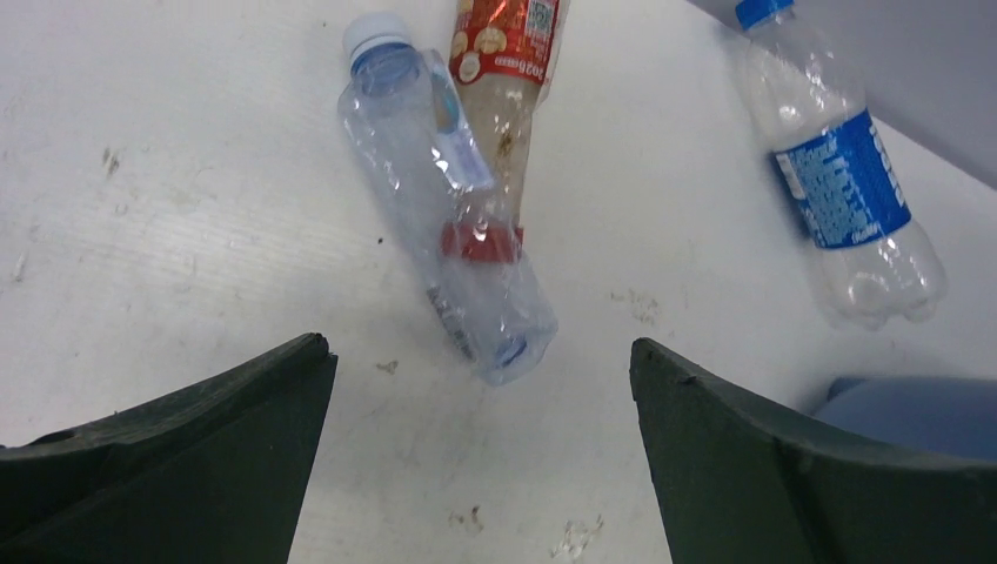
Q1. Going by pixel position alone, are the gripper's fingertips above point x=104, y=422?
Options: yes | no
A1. yes

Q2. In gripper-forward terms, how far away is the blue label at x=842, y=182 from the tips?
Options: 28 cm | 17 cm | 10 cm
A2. 17 cm

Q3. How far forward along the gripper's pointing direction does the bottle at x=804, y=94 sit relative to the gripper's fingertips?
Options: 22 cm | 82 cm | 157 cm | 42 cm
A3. 22 cm

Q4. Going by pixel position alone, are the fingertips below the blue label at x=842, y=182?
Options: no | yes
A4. yes

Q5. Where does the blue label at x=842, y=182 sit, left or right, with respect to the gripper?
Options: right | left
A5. right

